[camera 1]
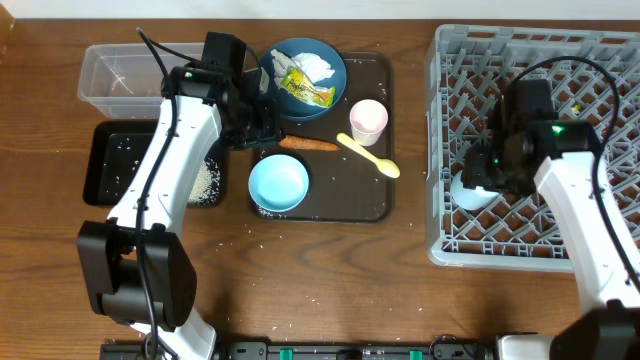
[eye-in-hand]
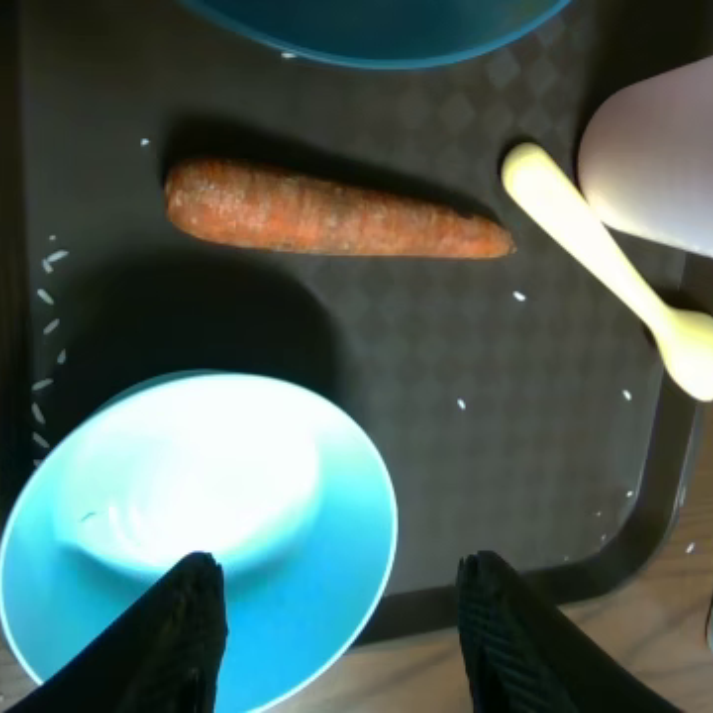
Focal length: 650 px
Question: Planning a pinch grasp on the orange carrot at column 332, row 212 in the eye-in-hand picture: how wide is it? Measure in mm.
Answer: 23 millimeters

